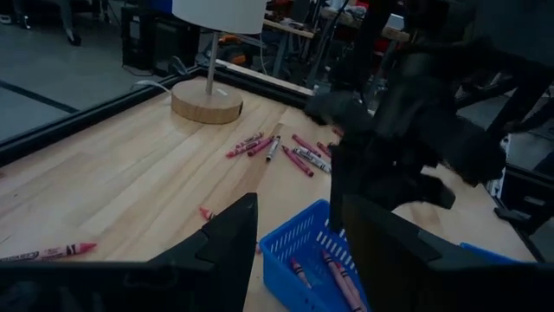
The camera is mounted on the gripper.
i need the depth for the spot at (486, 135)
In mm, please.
194 mm
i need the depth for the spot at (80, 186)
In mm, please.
327 mm
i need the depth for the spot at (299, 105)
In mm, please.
710 mm
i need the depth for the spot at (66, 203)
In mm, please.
304 mm
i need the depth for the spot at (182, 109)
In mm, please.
522 mm
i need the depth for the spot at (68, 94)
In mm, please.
2131 mm
